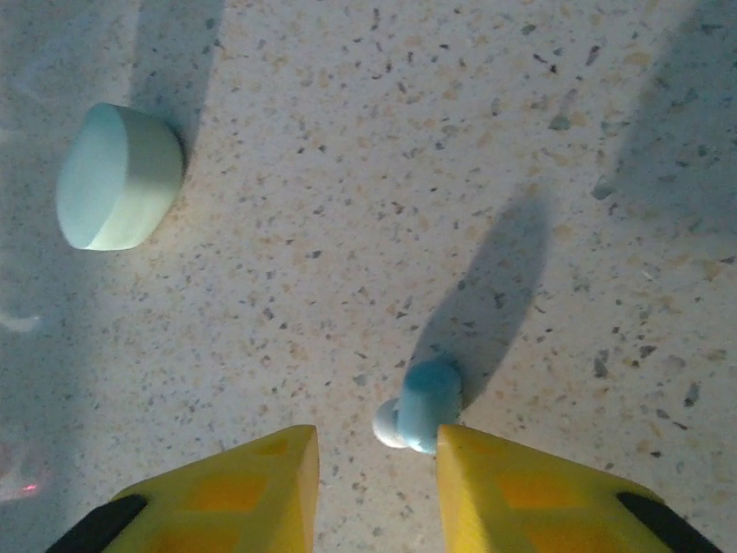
est. distance the closed pale green case at [116, 175] to the loose light blue earbud at [420, 406]: 0.127 m
the closed pale green case at [116, 175] camera range: 0.152 m
distance camera to the surface at [10, 403]: 0.279 m
nearest to cam (the loose light blue earbud at [420, 406]|the surface at [319, 148]): the loose light blue earbud at [420, 406]
the surface at [319, 148] → the surface at [328, 184] length: 0.012 m
which farther the surface at [461, 457] or the surface at [328, 184]: the surface at [328, 184]
depth at the surface at [491, 141]: 0.105 m
